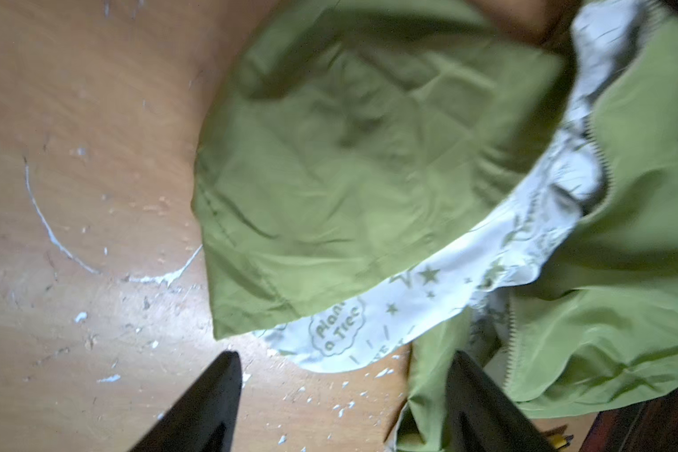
Input: Estimate the left/right move needed to align the gripper with the zipper at pixel (656, 11).
[A] left 23 centimeters [B] right 23 centimeters
Output: B
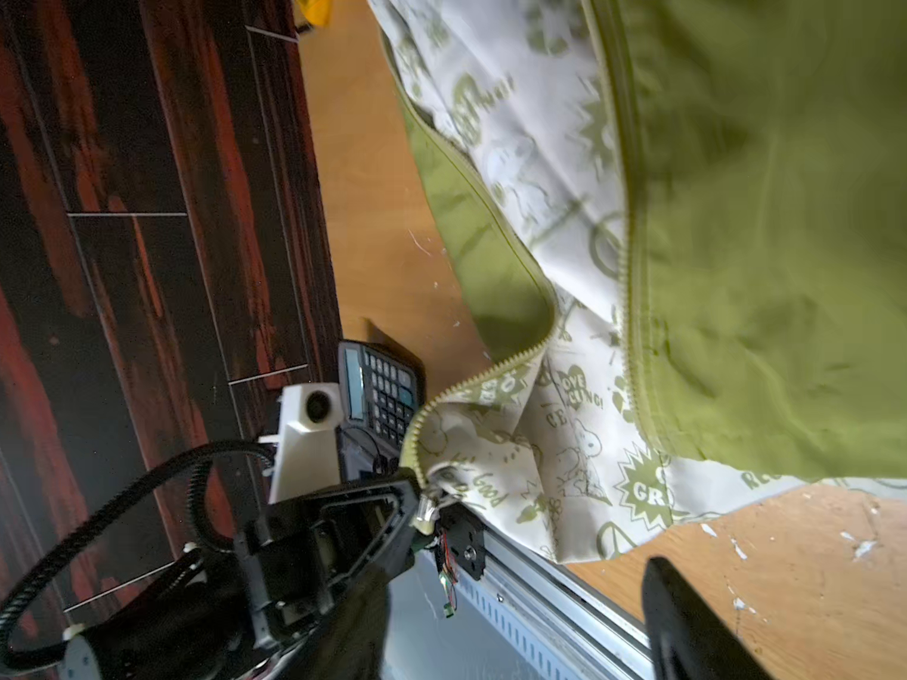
Input: Estimate the left/right move needed to align the gripper with the dark calculator.
[A] left 15 centimeters [B] right 15 centimeters
Output: A
